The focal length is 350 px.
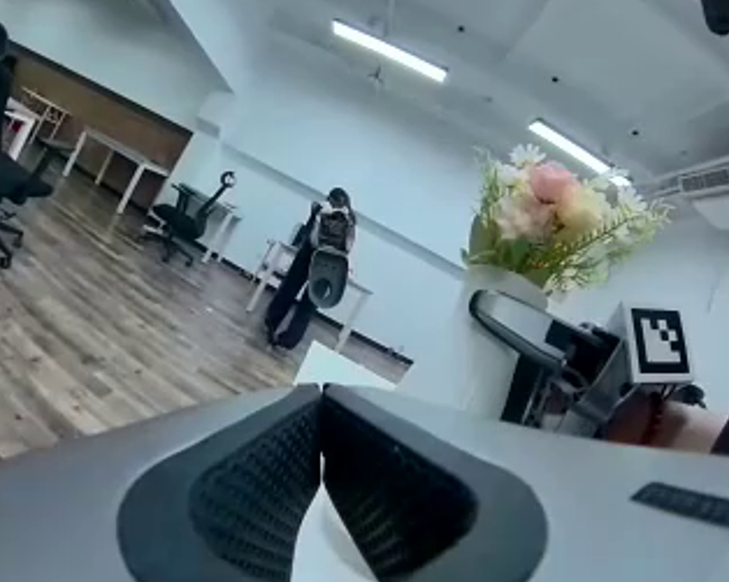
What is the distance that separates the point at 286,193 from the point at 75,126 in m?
3.865

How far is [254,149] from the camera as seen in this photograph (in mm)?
4325

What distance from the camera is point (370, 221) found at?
4576 millimetres

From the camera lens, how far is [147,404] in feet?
4.475

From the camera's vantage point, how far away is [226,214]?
407.6 cm

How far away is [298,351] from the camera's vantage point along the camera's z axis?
3.134 meters

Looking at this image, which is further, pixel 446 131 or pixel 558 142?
pixel 446 131

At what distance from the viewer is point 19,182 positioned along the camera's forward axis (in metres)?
1.202

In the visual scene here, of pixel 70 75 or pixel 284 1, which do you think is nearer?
pixel 284 1

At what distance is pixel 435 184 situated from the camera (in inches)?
177.27

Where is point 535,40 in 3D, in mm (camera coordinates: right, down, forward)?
(1745, -2305, 2715)

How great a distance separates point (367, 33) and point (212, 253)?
11.001 feet

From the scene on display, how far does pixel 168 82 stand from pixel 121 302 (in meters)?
3.954

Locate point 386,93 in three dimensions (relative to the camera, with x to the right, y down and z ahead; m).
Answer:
(0.360, -2.652, 4.283)

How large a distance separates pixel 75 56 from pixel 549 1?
6.703 meters

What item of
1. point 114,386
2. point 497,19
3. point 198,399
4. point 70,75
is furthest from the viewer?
point 70,75

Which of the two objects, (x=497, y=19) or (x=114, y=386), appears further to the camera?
(x=497, y=19)

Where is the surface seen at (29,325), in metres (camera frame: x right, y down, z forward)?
(-1.465, 0.239, 1.183)

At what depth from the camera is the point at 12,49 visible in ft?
11.869

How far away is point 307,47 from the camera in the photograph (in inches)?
160.33

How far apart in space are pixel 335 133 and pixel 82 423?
14.017 feet

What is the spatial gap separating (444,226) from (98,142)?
5.469 meters

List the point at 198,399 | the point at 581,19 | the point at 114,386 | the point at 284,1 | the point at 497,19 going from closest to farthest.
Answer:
the point at 114,386 → the point at 198,399 → the point at 581,19 → the point at 497,19 → the point at 284,1
